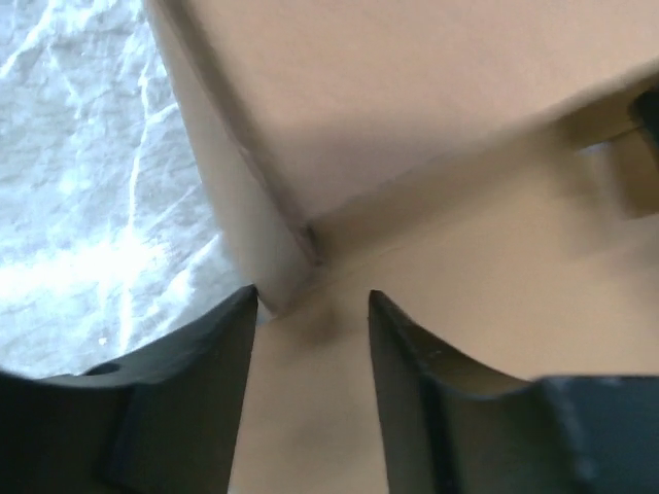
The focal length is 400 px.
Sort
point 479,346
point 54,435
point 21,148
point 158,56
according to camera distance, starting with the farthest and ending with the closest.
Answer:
point 479,346 → point 158,56 → point 21,148 → point 54,435

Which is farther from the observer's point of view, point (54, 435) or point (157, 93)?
point (157, 93)

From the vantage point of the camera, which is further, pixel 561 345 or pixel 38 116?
pixel 561 345

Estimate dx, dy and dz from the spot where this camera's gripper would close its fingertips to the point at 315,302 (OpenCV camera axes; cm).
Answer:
(-0.2, 1.3, 9.1)

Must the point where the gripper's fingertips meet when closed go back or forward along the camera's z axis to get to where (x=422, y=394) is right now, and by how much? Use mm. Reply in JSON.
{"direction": "back", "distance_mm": 81}

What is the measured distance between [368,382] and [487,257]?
0.385 ft

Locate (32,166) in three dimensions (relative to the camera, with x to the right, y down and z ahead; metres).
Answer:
(-0.152, -0.043, 0.204)

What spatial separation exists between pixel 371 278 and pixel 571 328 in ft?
0.53

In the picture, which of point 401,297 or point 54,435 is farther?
point 401,297

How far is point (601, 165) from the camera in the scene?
289 millimetres

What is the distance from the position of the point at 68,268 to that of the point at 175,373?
0.17 m

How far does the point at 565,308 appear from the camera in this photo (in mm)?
290

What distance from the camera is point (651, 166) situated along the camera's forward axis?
273 millimetres

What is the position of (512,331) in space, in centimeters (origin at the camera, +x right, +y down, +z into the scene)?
(12.6, 5.6, 27.4)

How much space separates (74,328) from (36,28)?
6.26 inches

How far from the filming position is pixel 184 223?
0.23 metres

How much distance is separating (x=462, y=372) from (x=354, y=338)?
6.78 inches

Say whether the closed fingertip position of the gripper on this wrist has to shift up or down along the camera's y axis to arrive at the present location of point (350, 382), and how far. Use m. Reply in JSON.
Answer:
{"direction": "down", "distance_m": 0.062}

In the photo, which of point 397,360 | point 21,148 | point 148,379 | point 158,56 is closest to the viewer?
point 148,379

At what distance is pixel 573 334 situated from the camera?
290 mm

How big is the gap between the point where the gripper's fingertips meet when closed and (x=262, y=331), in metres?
0.09

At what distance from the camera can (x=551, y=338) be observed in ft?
0.93

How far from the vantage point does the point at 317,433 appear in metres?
0.23

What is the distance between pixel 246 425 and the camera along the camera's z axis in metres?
0.22

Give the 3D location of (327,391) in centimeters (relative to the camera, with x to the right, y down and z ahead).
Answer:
(0.0, 8.3, 23.6)

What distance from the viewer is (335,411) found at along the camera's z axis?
0.24 meters

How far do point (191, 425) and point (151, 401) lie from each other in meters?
0.02
